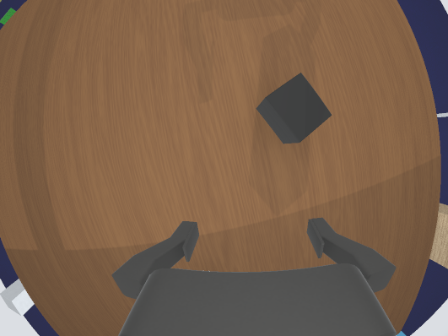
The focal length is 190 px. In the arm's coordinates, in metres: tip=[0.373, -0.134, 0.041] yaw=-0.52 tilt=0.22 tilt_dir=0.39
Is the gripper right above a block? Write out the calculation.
Block: at (293, 110)
Spot straight below the gripper: (243, 202)
Offset right in the picture ≈ 0.034 m
Offset up in the picture ≈ 0.076 m
Picture right, in the arm's axes = (cos(yaw), sin(yaw)) = (cos(-0.52), sin(-0.52)) = (0.868, -0.497)
Picture up, in the arm's axes = (-sin(yaw), cos(yaw)) = (0.497, 0.868)
Move = offset right * picture right + offset up * picture up = 0.034 * (0.868, -0.497) + 0.076 * (0.497, 0.868) = (0.067, 0.049) m
Target = tip + move = (0.373, -0.134) + (0.067, 0.049) = (0.440, -0.085) m
Length of the move = sqrt(0.067^2 + 0.049^2) = 0.083 m
Lined up (within 0.02 m)? 0.083 >= 0.02, so no
